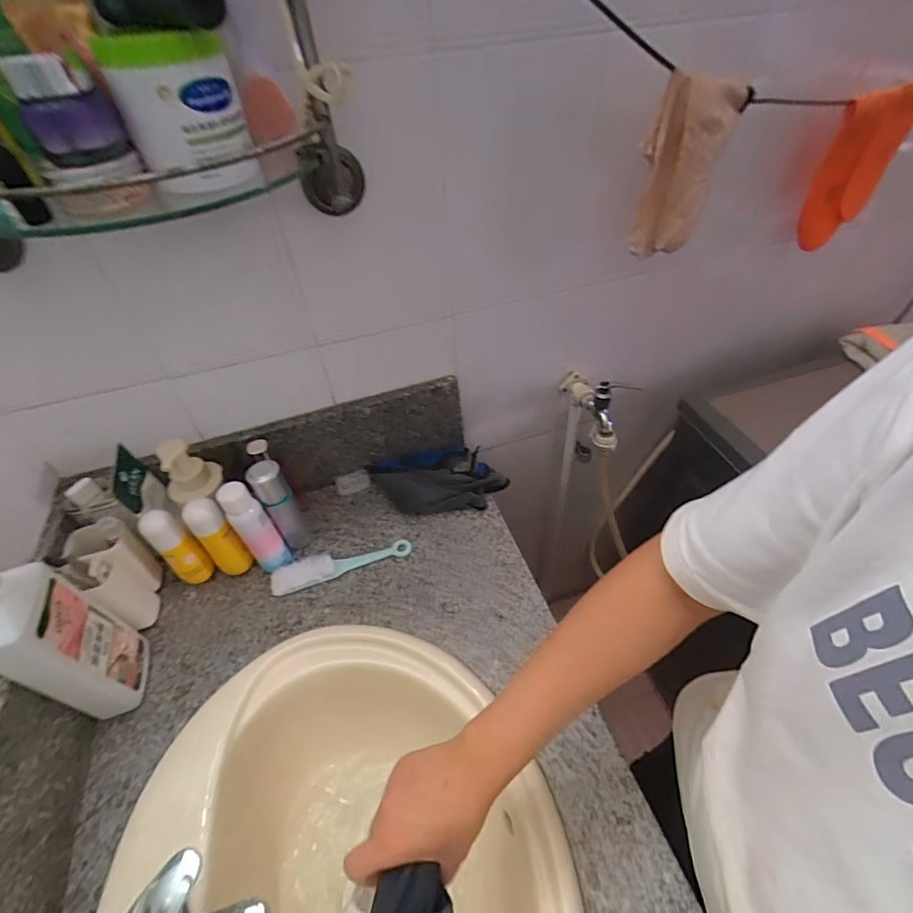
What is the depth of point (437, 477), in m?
0.780
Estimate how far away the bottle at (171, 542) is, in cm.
67.2
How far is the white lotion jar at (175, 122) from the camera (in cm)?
37.4
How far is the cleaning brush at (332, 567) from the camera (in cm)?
70.8
